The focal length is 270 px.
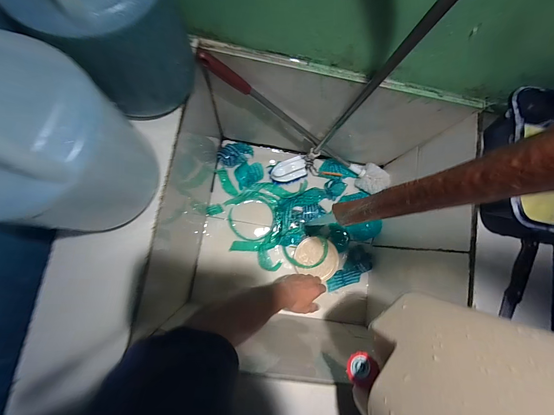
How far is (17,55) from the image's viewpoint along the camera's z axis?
0.586 ft

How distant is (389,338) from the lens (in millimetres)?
311

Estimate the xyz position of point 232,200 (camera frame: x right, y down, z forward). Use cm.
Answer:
(-12.2, -1.9, 72.7)

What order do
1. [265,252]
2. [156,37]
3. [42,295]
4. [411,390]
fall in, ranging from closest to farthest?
[411,390] < [156,37] < [42,295] < [265,252]

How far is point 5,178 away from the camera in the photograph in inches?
7.09

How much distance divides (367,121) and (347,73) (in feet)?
1.138

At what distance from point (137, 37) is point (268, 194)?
53.6 cm

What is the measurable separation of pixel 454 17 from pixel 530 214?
0.305m

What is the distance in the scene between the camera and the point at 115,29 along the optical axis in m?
0.230

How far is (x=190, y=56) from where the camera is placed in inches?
14.27

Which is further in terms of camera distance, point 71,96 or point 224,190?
point 224,190

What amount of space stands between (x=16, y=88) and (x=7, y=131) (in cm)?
3.0

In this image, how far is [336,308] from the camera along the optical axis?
2.410 ft

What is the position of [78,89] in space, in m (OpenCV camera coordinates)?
(-0.159, -0.094, 0.213)

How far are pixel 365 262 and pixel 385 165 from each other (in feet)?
0.954

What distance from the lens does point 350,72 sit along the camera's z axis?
0.434 m

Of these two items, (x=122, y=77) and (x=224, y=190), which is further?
(x=224, y=190)

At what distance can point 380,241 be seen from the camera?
75.5 centimetres

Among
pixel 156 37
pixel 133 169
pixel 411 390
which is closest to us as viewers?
pixel 411 390

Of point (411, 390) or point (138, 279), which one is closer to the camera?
point (411, 390)

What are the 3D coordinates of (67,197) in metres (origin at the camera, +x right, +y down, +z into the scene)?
(-0.170, -0.008, 0.216)

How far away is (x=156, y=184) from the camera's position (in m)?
0.373

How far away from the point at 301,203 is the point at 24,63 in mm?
635
